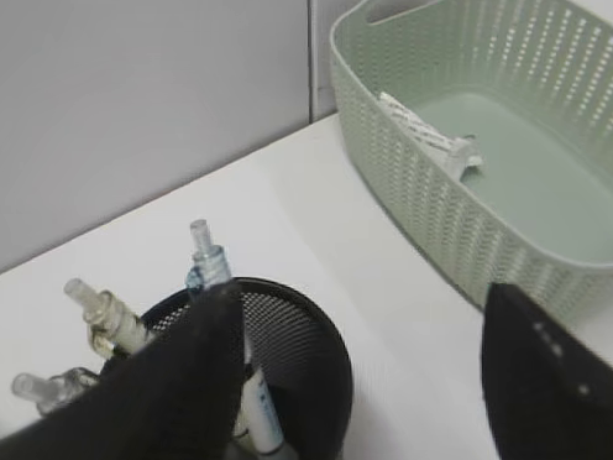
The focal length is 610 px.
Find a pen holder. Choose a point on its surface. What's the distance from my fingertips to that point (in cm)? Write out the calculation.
Where the fingertips would meet: at (360, 323), depth: about 12.0 cm
Pen holder: at (297, 343), depth: about 23.5 cm
Ahead = object depth - fingertip depth = 23.5 - 12.0 = 11.5 cm
Right of the fingertips: about -2.2 cm
Down from the fingertips: about 3.7 cm
Distance = sqrt(ahead^2 + right^2 + down^2) = sqrt(11.5^2 + (-2.2)^2 + 3.7^2) = 12.3 cm
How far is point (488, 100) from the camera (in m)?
0.43
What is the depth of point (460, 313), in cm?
32.5
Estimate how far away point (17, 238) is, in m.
0.33
